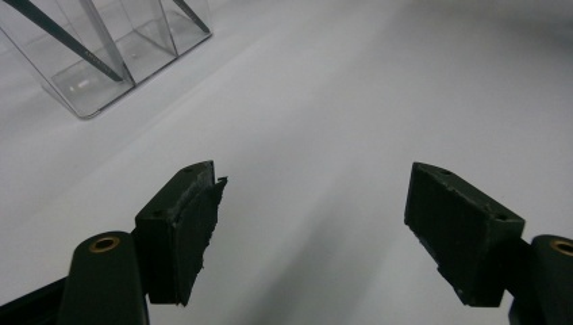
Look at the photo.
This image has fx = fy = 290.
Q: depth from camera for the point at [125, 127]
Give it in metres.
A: approximately 0.197m
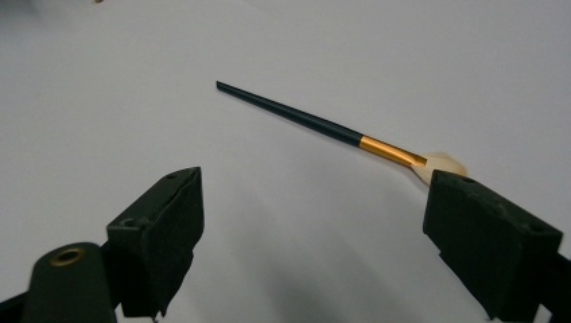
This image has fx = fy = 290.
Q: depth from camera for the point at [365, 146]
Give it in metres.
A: approximately 0.160m
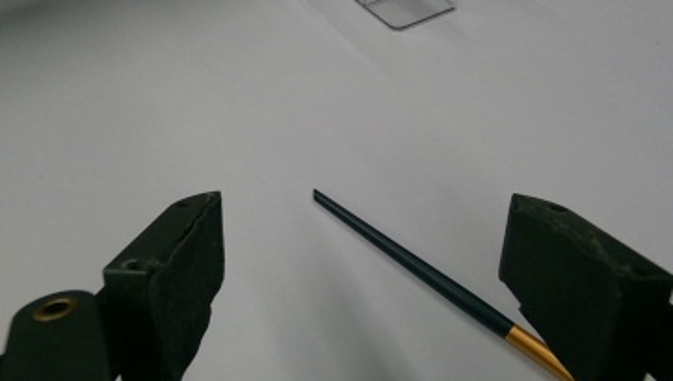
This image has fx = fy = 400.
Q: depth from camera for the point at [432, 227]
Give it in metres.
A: approximately 0.194m
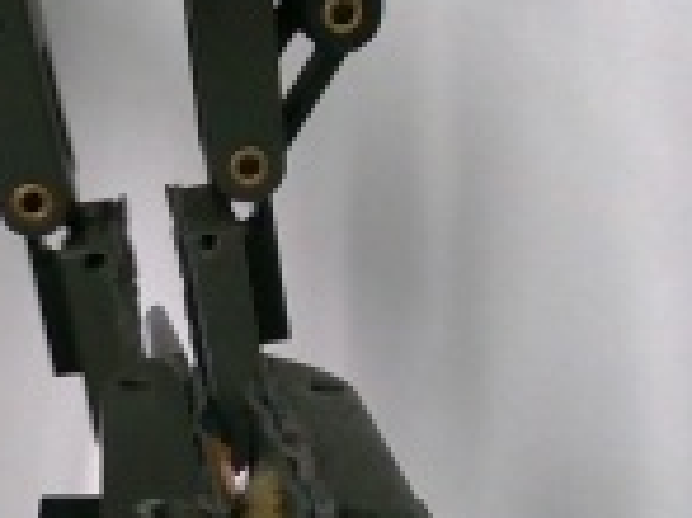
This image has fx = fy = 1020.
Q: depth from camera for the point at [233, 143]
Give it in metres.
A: approximately 0.138m
